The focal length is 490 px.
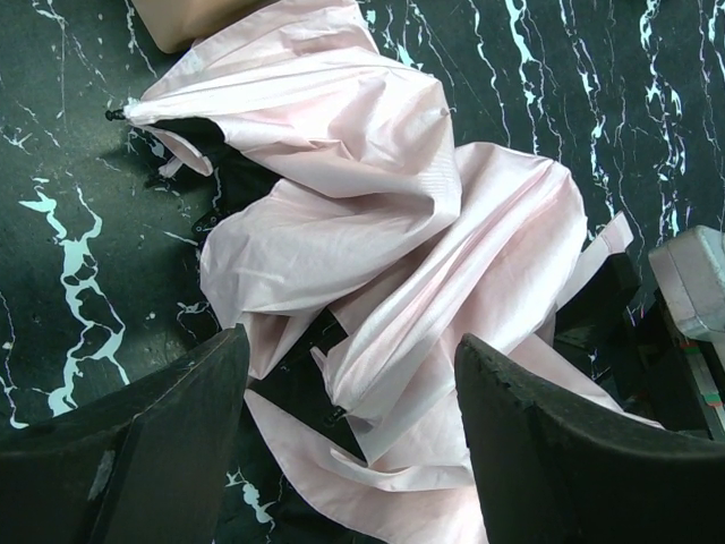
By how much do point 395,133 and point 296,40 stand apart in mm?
60

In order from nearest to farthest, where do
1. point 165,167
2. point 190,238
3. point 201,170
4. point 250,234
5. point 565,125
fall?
point 250,234
point 201,170
point 165,167
point 190,238
point 565,125

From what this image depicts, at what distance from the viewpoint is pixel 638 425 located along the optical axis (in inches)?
2.98

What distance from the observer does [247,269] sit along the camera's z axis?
0.167 m

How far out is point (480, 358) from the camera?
0.115m

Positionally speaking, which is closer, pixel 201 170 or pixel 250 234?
pixel 250 234

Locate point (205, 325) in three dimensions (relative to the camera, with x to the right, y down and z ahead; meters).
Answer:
(-0.082, 0.028, 0.256)

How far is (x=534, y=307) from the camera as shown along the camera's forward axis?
0.174 m

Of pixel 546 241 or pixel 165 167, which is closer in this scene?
pixel 546 241

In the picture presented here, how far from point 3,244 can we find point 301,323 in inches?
5.51

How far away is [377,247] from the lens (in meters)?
0.156

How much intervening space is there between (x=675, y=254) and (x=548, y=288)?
2.68 inches

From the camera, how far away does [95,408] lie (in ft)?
0.274

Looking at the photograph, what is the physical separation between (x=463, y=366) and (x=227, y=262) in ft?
0.300

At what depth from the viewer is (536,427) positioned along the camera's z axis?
0.080m

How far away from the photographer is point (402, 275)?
6.44 inches

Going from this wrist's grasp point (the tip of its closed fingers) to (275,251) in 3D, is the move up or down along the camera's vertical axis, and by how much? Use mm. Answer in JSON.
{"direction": "up", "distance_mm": 26}

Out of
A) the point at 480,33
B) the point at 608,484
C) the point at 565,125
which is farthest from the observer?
the point at 565,125

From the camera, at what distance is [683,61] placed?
1.473 feet

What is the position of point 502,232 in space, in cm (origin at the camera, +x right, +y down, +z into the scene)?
(5.0, -1.4, 17.5)

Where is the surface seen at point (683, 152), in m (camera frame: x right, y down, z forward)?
(0.303, -0.112, 0.462)

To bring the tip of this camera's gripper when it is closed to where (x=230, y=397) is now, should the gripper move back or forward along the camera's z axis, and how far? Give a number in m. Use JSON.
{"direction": "back", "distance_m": 0.021}

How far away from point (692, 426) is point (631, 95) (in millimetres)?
299

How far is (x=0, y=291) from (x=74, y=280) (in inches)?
1.14

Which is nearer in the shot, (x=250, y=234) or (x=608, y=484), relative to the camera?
(x=608, y=484)

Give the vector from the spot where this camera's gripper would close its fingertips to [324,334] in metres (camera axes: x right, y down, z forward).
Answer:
(-0.010, 0.004, 0.034)

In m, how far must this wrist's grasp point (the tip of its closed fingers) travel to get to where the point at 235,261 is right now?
0.051
